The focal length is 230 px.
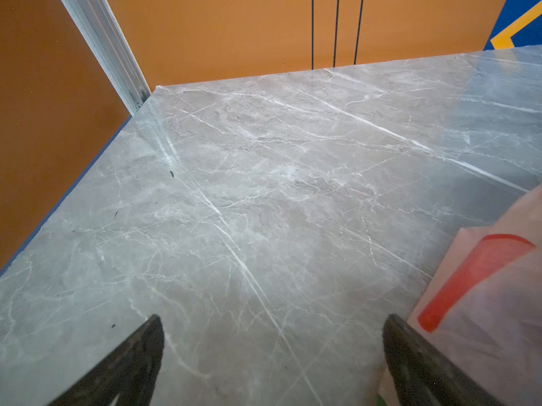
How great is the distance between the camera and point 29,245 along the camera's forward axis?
0.723ft

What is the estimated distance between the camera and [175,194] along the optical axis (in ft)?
0.77

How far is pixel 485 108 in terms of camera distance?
0.855 feet

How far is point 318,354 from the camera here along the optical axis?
0.443 feet

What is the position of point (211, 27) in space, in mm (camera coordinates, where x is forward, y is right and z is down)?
(374, -98, -271)

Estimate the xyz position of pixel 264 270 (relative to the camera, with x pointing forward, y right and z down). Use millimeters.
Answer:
(172, -5, 48)

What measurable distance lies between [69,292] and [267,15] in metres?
0.41

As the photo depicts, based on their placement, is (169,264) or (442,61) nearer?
(169,264)

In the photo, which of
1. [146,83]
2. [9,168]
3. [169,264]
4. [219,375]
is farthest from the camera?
[146,83]

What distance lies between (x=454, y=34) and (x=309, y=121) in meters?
0.30

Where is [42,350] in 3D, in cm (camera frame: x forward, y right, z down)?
(15.8, -15.4, 9.4)

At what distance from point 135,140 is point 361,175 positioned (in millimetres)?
293

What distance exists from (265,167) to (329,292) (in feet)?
0.45

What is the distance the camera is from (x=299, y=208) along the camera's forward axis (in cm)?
20.4

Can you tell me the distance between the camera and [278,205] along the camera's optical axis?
20.9 centimetres

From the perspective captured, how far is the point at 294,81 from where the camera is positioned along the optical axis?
365 mm

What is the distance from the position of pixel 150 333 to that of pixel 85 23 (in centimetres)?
46.9

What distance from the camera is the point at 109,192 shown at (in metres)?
0.25

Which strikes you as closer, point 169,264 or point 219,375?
point 219,375

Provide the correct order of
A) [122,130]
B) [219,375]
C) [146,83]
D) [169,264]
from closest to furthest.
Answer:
[219,375] → [169,264] → [122,130] → [146,83]

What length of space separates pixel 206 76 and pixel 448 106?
15.38 inches

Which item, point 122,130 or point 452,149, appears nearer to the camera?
point 452,149

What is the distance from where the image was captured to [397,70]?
0.35 m
